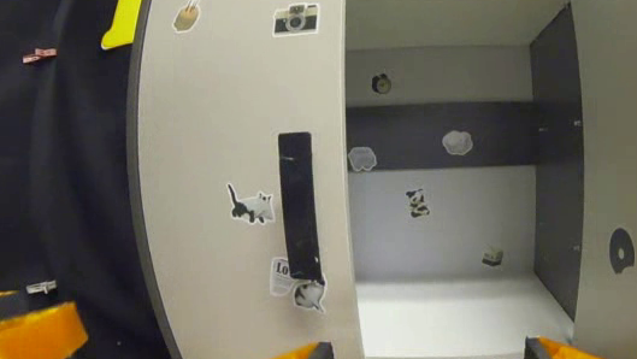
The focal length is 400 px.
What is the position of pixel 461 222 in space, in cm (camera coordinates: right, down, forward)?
(24.7, 8.7, 63.9)

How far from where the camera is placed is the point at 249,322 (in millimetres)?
357

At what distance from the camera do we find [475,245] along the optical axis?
2.091 ft

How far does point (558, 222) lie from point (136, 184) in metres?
0.546

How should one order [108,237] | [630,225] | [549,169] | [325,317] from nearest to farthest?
[630,225], [325,317], [549,169], [108,237]

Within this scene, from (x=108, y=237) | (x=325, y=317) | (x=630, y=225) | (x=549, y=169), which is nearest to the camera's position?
(x=630, y=225)

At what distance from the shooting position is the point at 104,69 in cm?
84.9

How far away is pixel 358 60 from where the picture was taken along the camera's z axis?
2.140 feet

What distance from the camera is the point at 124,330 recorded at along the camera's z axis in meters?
0.903

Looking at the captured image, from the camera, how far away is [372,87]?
2.138 feet

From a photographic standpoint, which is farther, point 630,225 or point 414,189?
point 414,189

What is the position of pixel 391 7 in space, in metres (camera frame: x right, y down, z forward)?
(0.082, -0.248, 0.445)

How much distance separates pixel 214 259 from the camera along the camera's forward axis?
0.356 m

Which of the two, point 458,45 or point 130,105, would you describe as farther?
point 458,45

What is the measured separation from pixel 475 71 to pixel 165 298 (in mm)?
607

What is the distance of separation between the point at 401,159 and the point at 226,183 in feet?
1.248

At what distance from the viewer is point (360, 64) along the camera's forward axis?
2.138ft

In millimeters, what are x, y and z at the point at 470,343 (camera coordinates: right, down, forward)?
(162, 217, 383)

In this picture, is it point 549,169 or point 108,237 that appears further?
point 108,237

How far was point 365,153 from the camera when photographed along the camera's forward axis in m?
0.665

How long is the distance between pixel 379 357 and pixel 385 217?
0.333m

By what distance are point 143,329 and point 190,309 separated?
70.2 cm

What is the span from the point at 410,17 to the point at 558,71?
22.3cm
